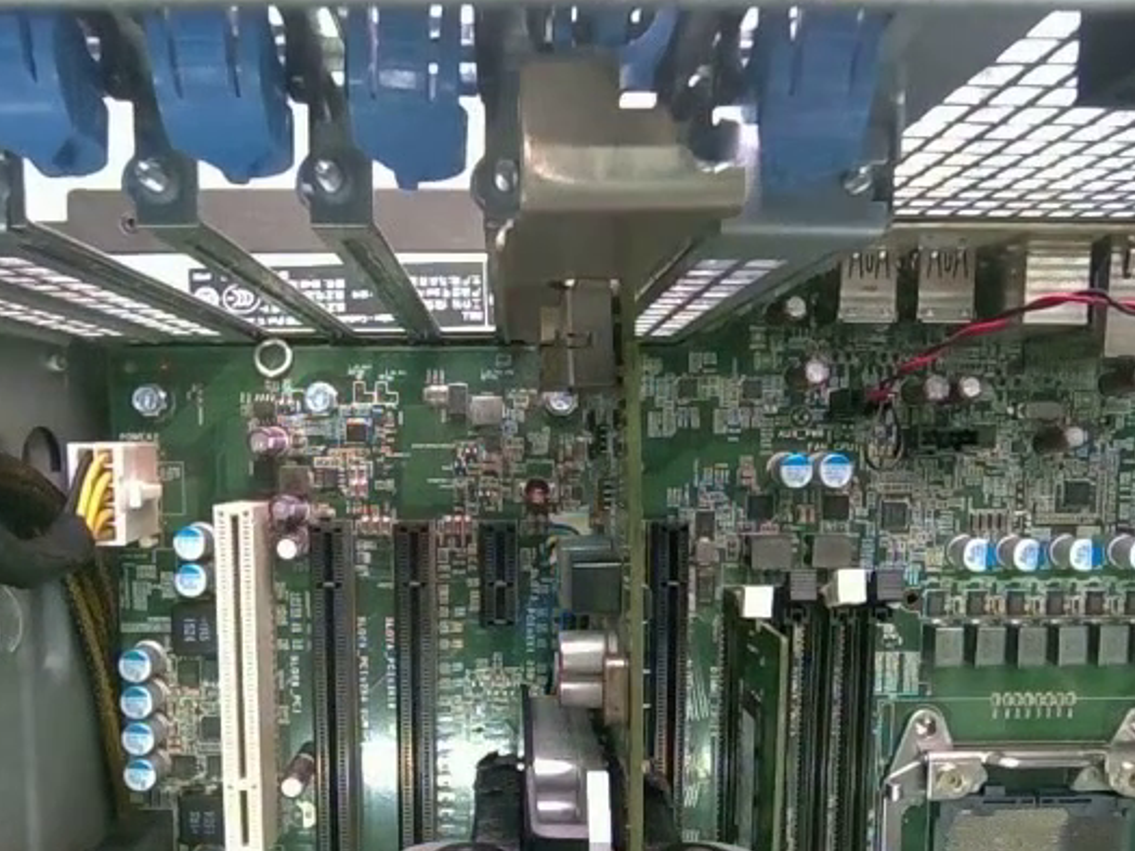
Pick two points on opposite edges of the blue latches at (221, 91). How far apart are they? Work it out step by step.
Real size ≈ 1.3 cm
Opposite edges: (158, 108), (282, 76)
Apparent size = √((282 − 158)² + (108 − 76)²) = 128 px
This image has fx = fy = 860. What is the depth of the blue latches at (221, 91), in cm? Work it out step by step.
Distance = focal length × real size ÷ apparent size = 860 × 1.3 ÷ 128 = 8.7 cm
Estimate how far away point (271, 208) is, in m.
0.10
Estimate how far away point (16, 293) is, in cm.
13.5
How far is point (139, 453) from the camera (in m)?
0.20
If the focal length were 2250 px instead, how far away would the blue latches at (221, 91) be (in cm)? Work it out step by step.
Distance = focal length × real size ÷ apparent size = 2250 × 1.3 ÷ 128 = 22.9 cm
